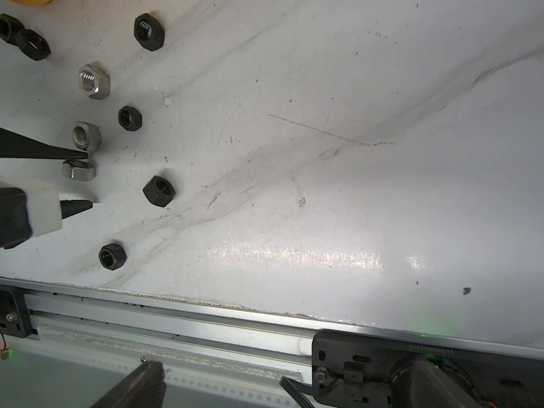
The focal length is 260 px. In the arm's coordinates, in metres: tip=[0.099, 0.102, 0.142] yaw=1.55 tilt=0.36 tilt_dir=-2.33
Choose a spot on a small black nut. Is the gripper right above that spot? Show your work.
Small black nut: pixel (112, 255)
Going straight down, the gripper lands at: (331, 257)
Offset right in the picture ≈ -0.228 m
Offset up in the picture ≈ -0.016 m
Picture right, in the arm's axes = (cos(yaw), sin(yaw)) = (cos(1.55), sin(1.55)) = (0.021, 1.000)
Picture up, in the arm's axes = (-sin(yaw), cos(yaw)) = (-1.000, 0.021)
Move = offset right * picture right + offset up * picture up = -0.228 * (0.021, 1.000) + (-0.016) * (-1.000, 0.021) = (0.011, -0.228) m
Target = tip + move = (0.099, 0.102) + (0.011, -0.228) = (0.110, -0.126) m
Length of the move = sqrt(0.011^2 + (-0.228)^2) = 0.228 m
Lined up (within 0.02 m)? 0.228 >= 0.02, so no
